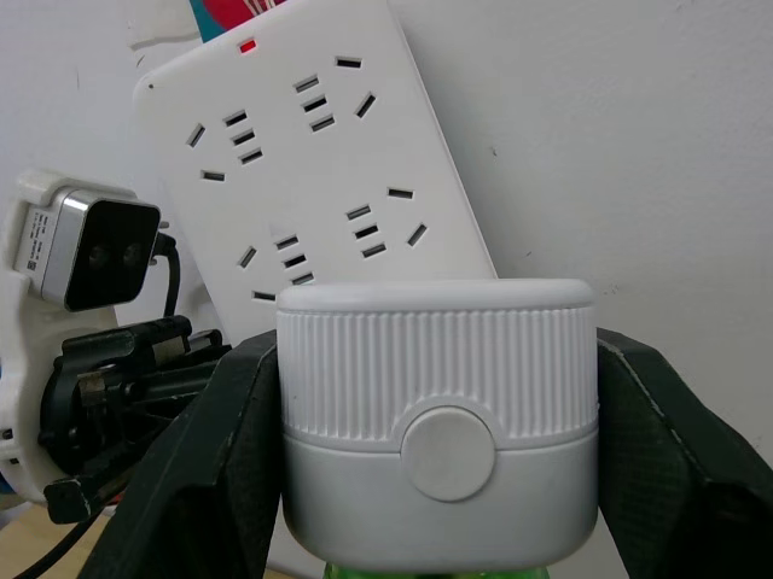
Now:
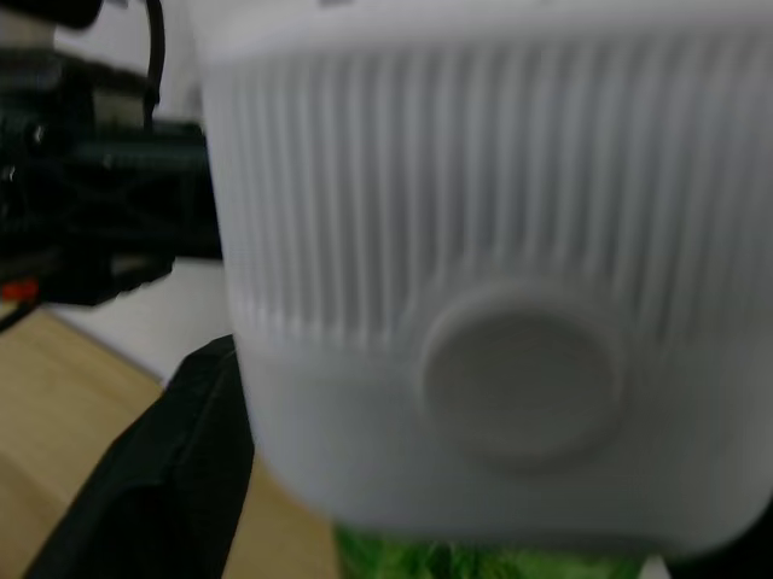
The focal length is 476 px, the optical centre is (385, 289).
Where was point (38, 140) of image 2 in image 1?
[128, 392]
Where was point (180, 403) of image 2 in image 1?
on the gripper
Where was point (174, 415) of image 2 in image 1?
on the gripper
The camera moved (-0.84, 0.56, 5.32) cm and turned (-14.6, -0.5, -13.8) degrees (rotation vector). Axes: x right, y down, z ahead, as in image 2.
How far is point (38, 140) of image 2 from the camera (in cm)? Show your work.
Match in image 1: (128, 392)
Lens distortion: small
With the camera's turn undone = (128, 392) rotated by (14.6, 0.5, 13.8) degrees = (132, 207)
Disparity in x = 132 - 38 = 94 px
Pixels from centre = 132 - 385 = -253 px
Depth = (focal length · move right - pixels from centre · move ahead) / disparity = (476 · (-0.84) - (-253) · 5.32) / 94 = (-399.84 - (-1345.96)) / 94 = 946.12 / 94 = 10.1 cm
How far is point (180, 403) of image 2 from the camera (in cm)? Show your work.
Match in image 1: it moves with the camera, so can't triangulate
Estimated depth ≈ 6.7 cm
